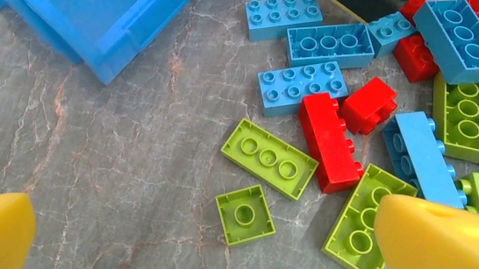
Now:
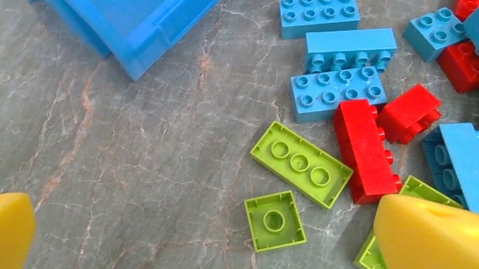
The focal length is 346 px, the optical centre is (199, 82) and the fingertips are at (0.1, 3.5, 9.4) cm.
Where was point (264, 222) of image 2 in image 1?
[235, 217]
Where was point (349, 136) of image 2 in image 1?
[313, 128]
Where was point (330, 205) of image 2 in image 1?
[297, 196]
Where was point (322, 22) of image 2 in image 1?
[286, 23]
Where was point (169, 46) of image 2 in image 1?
[139, 50]
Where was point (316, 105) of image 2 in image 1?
[281, 99]
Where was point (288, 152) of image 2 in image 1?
[257, 147]
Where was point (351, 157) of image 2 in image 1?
[316, 149]
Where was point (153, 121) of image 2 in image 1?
[126, 124]
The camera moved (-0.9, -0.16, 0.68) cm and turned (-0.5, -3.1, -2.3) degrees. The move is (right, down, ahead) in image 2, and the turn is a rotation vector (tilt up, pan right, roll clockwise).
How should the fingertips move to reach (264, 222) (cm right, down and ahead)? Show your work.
Same point in image 1: (235, 217)
Lens distortion: small
With the camera's turn undone = (235, 217) rotated by (0.5, 3.1, 2.3) degrees = (248, 216)
Disparity in x = 248 - 264 = -16 px
Pixels from centre = 248 - 199 = 49 px
Depth = (focal length * move right - pixels from centre * move ahead) / disparity = (346 * (-0.9) - 49 * 0.68) / (-16) = (-311.4 - 33.32) / (-16) = -344.72 / (-16) = 21.5 cm
Right of the camera = (x - centre x) * depth / focal length = (264 - 199) * 21.5 / 346 = 4.0 cm
Down from the camera = (y - centre y) * depth / focal length = (222 - 82) * 21.5 / 346 = 8.7 cm
Offset = (right, down, depth) - fingertips = (4.0, 8.7, 21.5) - (0.1, 3.5, 9.4) = (3.9, 5.2, 12.1) cm
Between the fingers? no
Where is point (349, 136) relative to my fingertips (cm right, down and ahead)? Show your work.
Same point in image 1: (313, 128)
Lens distortion: small
With the camera's turn undone = (313, 128) rotated by (0.5, 3.1, 2.3) degrees = (332, 131)
Disparity in x = 332 - 349 = -17 px
Pixels from centre = 332 - 199 = 133 px
Depth = (focal length * move right - pixels from centre * move ahead) / disparity = (346 * (-0.9) - 133 * 0.68) / (-17) = (-311.4 - 90.44) / (-17) = -401.84 / (-17) = 23.6 cm
Right of the camera = (x - centre x) * depth / focal length = (349 - 199) * 23.6 / 346 = 10.2 cm
Down from the camera = (y - centre y) * depth / focal length = (136 - 82) * 23.6 / 346 = 3.7 cm
Offset = (right, down, depth) - fingertips = (10.2, 3.7, 23.6) - (0.1, 3.5, 9.4) = (10.1, 0.2, 14.2) cm
Between the fingers? no
